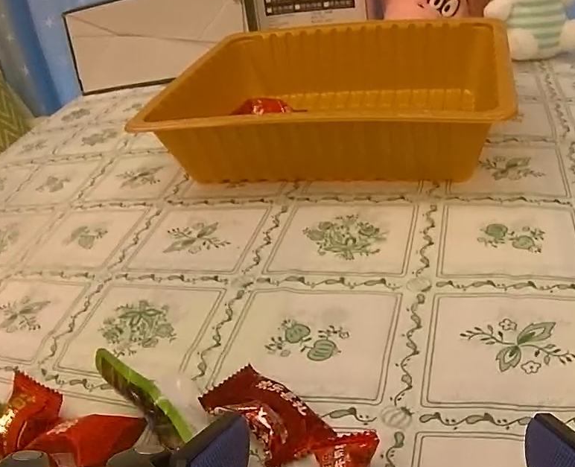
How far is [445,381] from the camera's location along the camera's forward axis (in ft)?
0.754

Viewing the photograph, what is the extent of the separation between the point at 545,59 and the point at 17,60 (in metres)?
1.393

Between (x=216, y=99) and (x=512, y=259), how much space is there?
31.4 cm

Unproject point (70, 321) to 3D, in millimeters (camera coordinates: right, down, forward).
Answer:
(-135, 50, 324)

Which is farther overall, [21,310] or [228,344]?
[21,310]

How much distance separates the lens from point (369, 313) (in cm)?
27.7

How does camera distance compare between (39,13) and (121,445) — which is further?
(39,13)

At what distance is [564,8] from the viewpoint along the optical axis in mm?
536

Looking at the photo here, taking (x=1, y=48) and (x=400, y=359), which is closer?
(x=400, y=359)

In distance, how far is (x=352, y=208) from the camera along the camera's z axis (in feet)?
1.195

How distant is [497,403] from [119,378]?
160mm

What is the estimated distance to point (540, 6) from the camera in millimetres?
527

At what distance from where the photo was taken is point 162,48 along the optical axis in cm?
68.5

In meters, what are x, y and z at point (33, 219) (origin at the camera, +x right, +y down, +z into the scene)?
(-0.226, -0.017, 0.458)

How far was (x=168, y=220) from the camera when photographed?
40.0 cm

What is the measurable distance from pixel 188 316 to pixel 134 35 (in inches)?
20.06

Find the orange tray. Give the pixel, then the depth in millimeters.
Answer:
(314,147), 373 millimeters

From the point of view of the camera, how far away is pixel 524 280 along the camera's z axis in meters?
0.273
